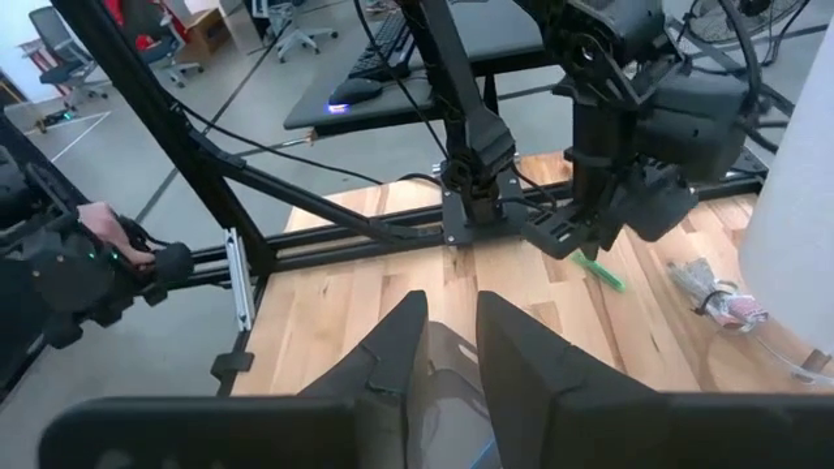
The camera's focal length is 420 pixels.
The gripper's remaining advance to be level with the paper-towel roll near (786, 254) is 14 cm.
The left/right gap between the gripper fingers and the paper-towel roll near (786, 254) measures 22 cm right.
